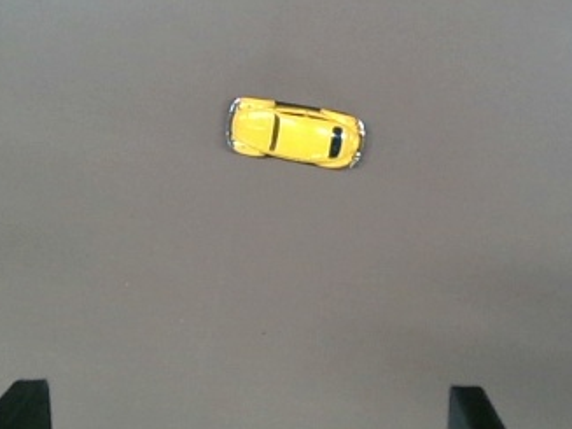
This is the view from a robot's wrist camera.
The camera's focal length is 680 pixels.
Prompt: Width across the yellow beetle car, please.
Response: 4.6 cm

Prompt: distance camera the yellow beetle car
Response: 54.3 cm

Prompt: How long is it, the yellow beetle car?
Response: 11.1 cm

